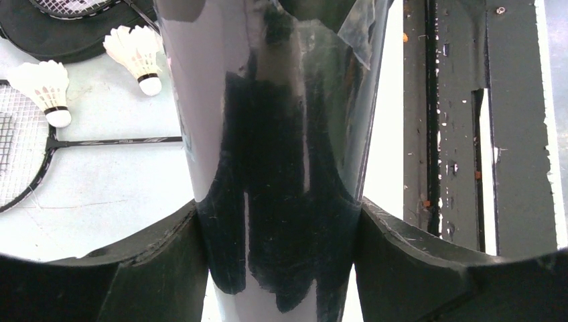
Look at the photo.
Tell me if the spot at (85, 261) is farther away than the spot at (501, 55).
Nope.

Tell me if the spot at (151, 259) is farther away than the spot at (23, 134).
Nope.

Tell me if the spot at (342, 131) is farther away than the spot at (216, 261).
Nope.

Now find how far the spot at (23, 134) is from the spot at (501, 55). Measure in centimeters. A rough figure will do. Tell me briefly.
Approximately 65 cm.

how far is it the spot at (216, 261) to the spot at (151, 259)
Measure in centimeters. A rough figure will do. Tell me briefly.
About 4 cm.

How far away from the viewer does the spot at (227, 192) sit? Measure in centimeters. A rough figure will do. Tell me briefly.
Around 9 cm.

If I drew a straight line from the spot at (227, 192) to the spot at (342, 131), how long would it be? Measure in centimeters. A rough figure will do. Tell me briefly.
I get 4 cm.

